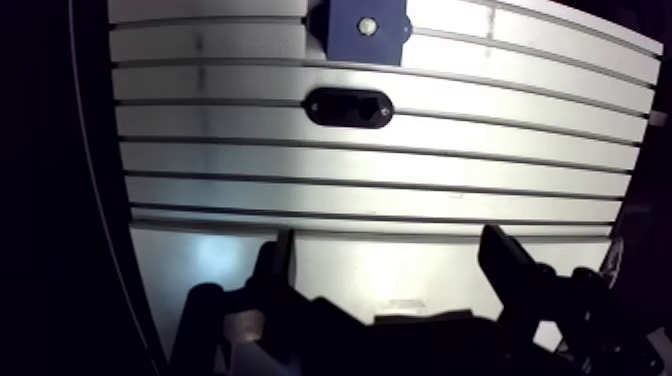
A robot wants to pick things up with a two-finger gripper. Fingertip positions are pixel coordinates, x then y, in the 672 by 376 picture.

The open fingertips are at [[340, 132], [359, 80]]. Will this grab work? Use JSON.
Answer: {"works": true}

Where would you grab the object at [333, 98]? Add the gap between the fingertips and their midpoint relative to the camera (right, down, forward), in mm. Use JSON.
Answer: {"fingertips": [[348, 133], [351, 80]], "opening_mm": 65, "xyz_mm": [34, -100, 445]}

